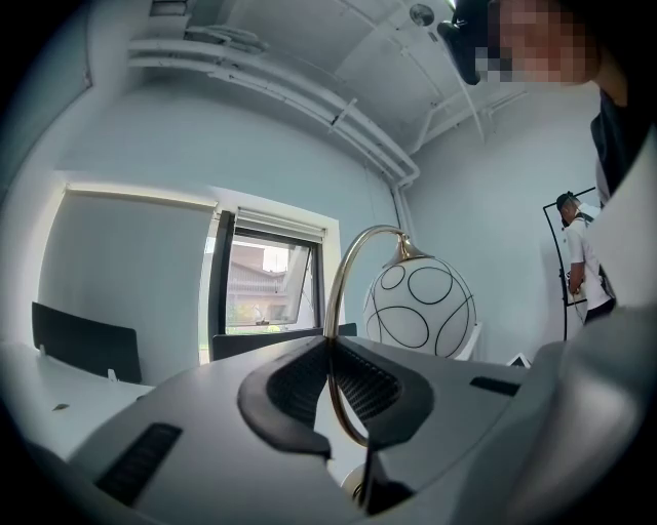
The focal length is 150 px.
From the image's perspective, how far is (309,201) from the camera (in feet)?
3.500

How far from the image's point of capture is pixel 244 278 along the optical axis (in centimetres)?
106.1

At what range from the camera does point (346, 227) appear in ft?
4.037

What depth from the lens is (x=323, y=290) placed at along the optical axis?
1242 millimetres

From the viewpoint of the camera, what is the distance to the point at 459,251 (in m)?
1.458

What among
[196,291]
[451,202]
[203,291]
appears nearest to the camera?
[196,291]

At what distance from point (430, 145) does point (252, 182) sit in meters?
2.481

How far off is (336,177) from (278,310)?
1.301 metres

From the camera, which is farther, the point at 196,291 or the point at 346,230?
the point at 346,230

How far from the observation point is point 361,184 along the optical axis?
1.574 m

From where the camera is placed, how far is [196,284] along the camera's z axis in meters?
0.678

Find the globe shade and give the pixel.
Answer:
(421,305)

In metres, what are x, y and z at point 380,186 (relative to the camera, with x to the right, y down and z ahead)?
(0.674, -0.982, 1.831)

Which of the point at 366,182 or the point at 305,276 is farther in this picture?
the point at 366,182

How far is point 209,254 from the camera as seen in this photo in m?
0.824

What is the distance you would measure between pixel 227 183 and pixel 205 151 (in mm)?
306

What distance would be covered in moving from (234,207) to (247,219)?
0.411 feet

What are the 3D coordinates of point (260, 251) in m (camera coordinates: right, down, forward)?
(-0.529, -0.078, 1.149)
